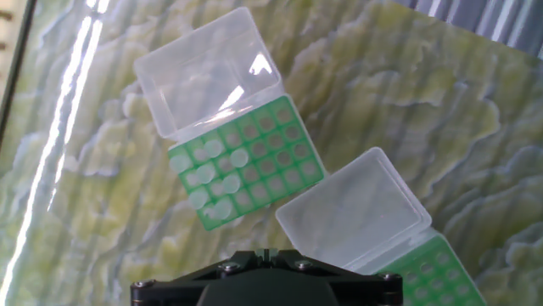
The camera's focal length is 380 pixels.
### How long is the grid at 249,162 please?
about 4.6 inches

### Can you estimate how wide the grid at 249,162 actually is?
about 3.2 inches

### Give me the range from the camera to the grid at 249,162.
about 13.4 inches

